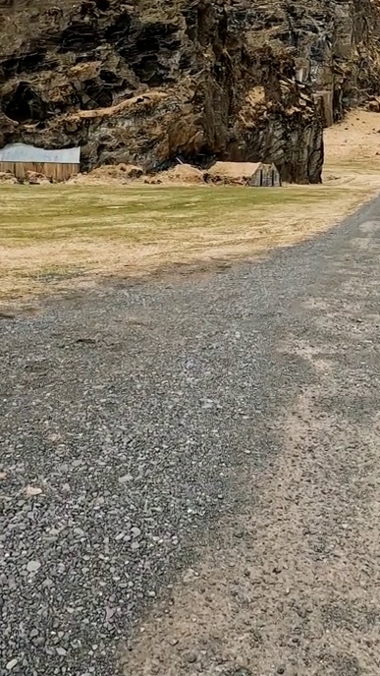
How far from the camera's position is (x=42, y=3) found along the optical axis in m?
60.8

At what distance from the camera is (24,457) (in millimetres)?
5153

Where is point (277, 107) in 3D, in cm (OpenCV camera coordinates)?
(1135, -2976, 7043)

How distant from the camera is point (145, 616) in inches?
140

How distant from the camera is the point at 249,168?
2351 inches

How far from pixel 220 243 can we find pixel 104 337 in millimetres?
10608

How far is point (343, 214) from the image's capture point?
28.9 meters

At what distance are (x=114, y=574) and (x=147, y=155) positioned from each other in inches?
2219

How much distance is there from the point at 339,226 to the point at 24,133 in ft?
151

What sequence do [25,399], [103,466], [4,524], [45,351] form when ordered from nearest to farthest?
[4,524]
[103,466]
[25,399]
[45,351]

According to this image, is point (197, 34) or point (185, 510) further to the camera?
point (197, 34)

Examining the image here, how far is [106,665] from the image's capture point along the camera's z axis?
10.7ft

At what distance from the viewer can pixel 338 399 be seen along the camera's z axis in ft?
21.3

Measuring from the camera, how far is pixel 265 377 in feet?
23.0

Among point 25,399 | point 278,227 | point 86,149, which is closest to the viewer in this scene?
point 25,399

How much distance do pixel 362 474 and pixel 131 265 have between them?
397 inches

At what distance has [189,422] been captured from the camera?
5.94m

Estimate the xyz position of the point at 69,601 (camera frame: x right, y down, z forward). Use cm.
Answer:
(-71, 149, 362)

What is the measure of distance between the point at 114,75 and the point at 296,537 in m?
63.3

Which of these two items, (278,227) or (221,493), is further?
(278,227)

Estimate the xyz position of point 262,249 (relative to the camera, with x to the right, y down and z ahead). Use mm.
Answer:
(2178, -2735, 17102)

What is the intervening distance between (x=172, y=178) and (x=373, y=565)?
2165 inches

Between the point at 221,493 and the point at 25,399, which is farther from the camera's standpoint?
the point at 25,399
